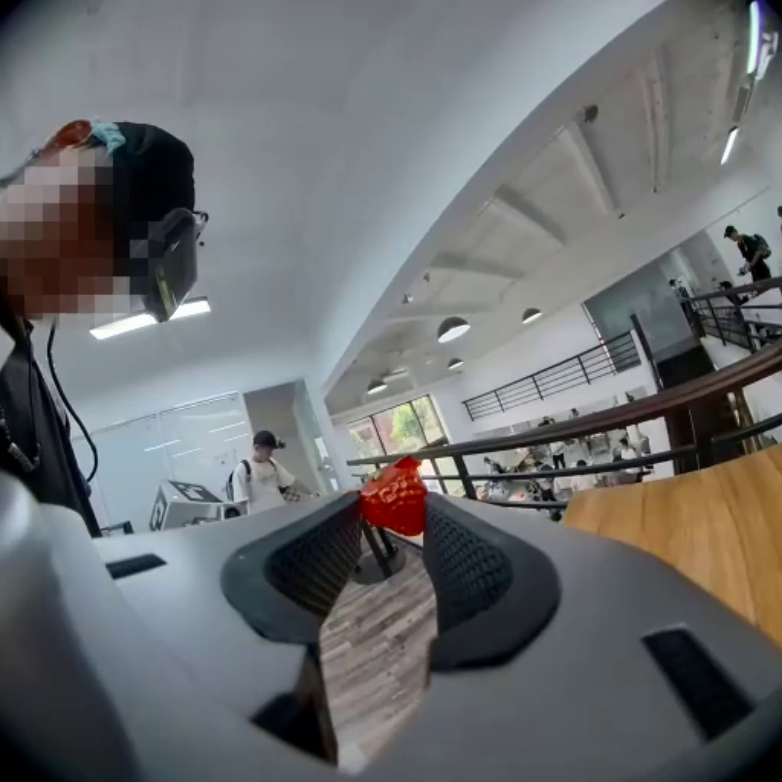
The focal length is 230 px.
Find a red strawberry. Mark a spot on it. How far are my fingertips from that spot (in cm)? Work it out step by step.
Where the fingertips would meet: pixel (378, 498), depth ≈ 10.7 cm
Red strawberry: pixel (394, 497), depth ≈ 9.2 cm
Forward = object depth − fingertip depth = 9.2 − 10.7 = -1.5 cm
Right of the fingertips ≈ 0.8 cm
Down from the fingertips ≈ -0.8 cm
Total distance = √(forward² + right² + down²) = √((-1.5)² + 0.8² + (-0.8)²) = 1.9 cm
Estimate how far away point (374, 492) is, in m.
0.09
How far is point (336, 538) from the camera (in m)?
0.07
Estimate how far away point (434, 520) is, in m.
0.08
